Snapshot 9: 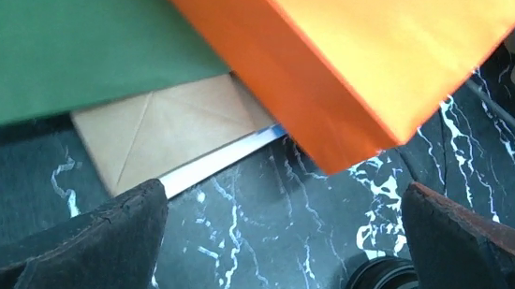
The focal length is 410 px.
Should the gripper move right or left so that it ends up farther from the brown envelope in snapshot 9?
Right
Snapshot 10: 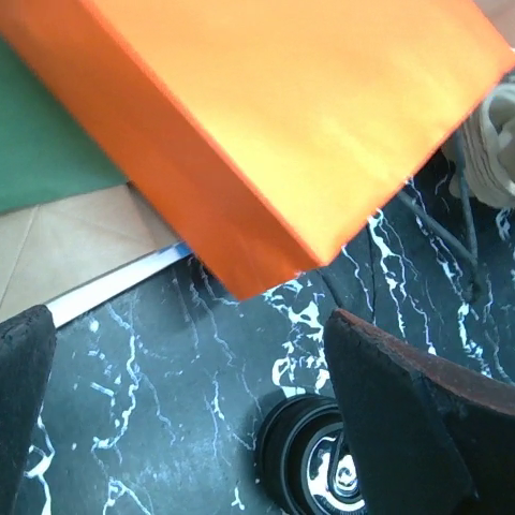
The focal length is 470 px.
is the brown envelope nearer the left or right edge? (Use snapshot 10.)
Left
